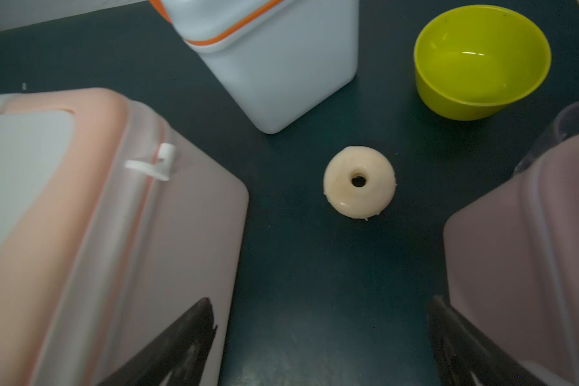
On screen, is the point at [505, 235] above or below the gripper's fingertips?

Above.

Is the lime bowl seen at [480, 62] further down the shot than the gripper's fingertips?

No.

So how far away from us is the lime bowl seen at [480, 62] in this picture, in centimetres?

Around 24.6 centimeters.

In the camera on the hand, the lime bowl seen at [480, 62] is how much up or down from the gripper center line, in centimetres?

Up: 9.7 centimeters.

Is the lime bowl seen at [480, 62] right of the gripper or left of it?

Right.

